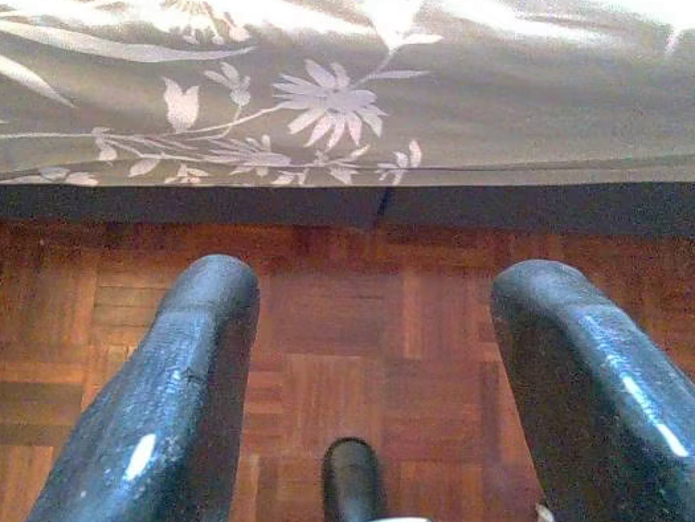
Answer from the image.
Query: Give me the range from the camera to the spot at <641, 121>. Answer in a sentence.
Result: I'd estimate 16 in.
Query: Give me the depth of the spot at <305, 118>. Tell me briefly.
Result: Around 16 in.
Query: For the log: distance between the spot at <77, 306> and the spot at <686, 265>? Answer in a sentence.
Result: That's roughly 34 in.
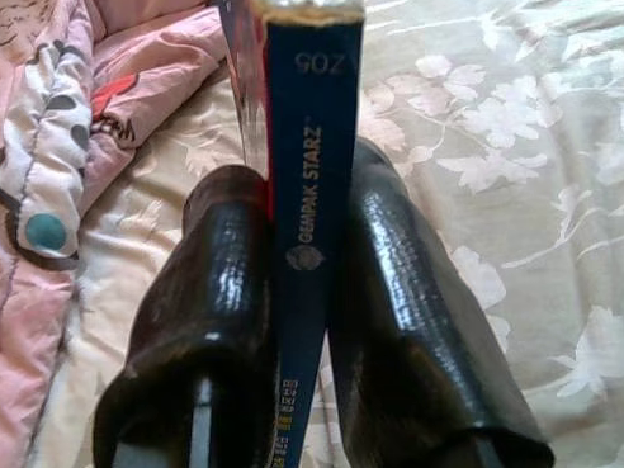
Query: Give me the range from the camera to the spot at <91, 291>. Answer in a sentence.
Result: I'd estimate 14 in.
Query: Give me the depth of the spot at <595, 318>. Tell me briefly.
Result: Around 12 in.
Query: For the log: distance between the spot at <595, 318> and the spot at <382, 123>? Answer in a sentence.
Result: That's roughly 8 in.
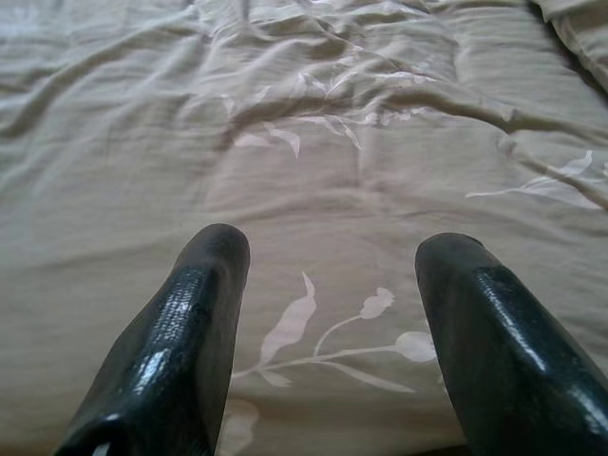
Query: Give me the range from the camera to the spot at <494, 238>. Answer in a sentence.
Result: I'd estimate 12 in.
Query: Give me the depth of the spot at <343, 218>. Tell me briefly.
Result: Around 12 in.
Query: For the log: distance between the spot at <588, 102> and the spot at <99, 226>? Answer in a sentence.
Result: That's roughly 19 in.
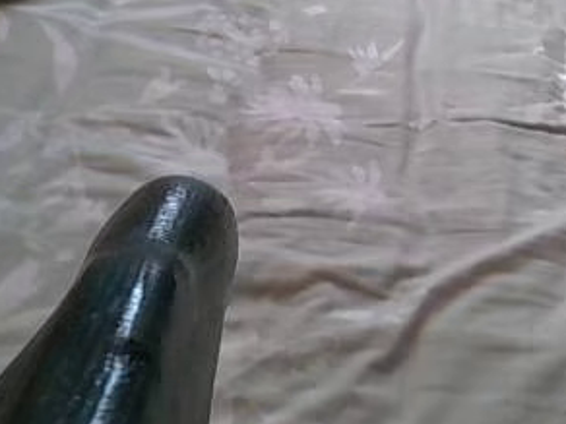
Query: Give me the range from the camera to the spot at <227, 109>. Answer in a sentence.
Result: I'd estimate 25 in.
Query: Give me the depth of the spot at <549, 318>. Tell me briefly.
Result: Around 19 in.
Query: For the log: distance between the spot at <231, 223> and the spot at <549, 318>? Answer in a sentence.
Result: That's roughly 16 in.
